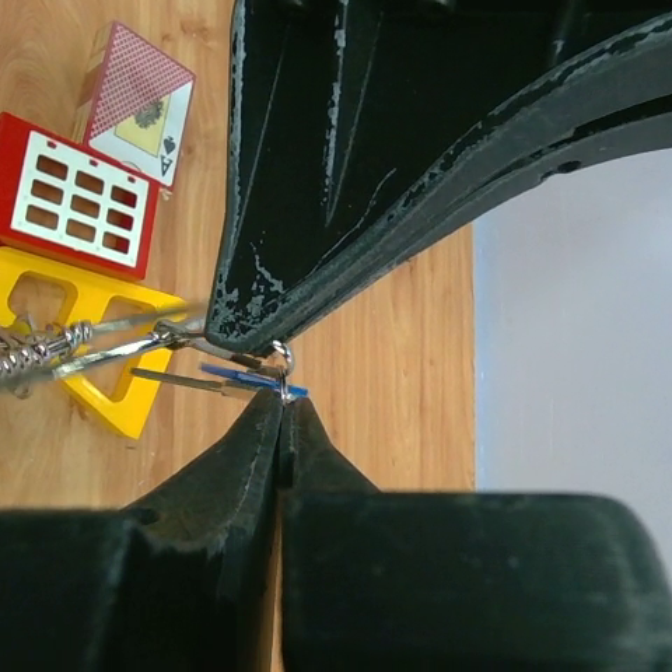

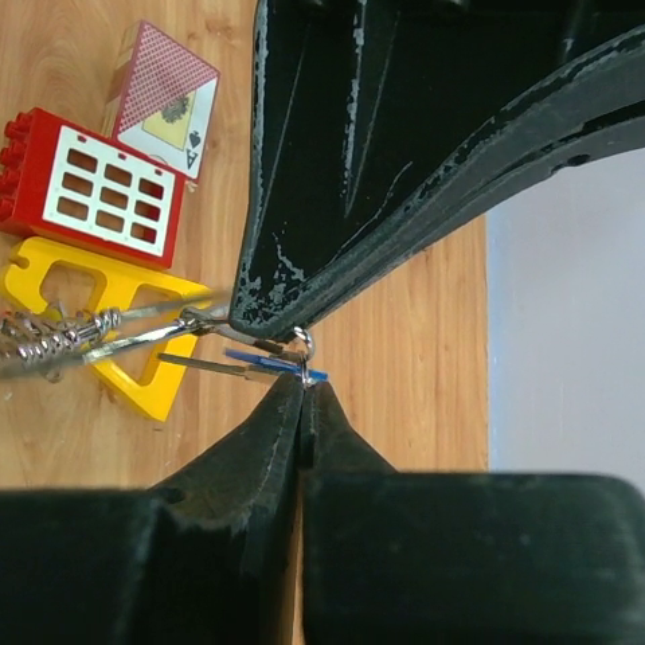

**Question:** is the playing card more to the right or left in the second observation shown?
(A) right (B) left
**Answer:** B

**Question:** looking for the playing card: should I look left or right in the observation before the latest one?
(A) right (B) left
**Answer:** B

